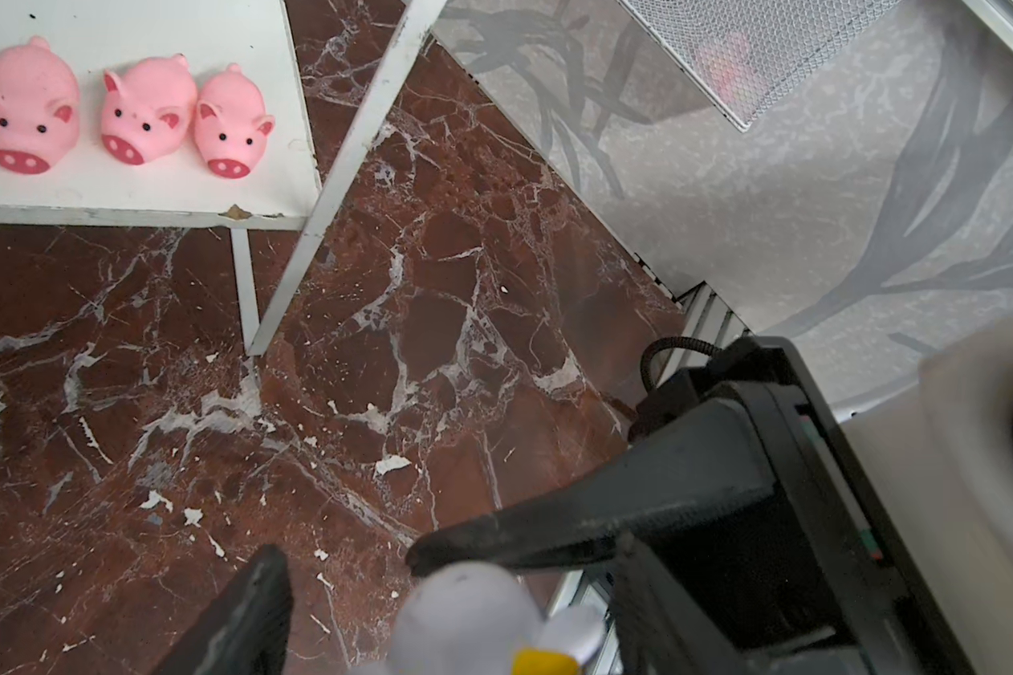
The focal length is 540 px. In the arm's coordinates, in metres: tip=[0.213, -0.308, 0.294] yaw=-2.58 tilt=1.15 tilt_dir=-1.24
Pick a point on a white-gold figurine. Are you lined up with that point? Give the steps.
White-gold figurine: pixel (478, 654)
Where the gripper would land if it went straight down: (447, 578)
Error right in the image ≈ -0.001 m
Error up in the image ≈ -0.010 m
Image right, in the arm's axes = (cos(yaw), sin(yaw)) = (cos(-2.58), sin(-2.58)) = (-0.846, -0.533)
Image up, in the arm's axes = (-sin(yaw), cos(yaw)) = (0.533, -0.846)
Move = error right · image right + error up · image up = -0.001 · (-0.846, -0.533) + (-0.010) · (0.533, -0.846) = (-0.004, 0.009) m
Target = tip + move = (0.213, -0.308) + (-0.004, 0.009) = (0.209, -0.299) m
Length of the move = √((-0.004)² + 0.009²) = 0.010 m
Lined up (within 0.02 m)? 0.010 < 0.02, so yes
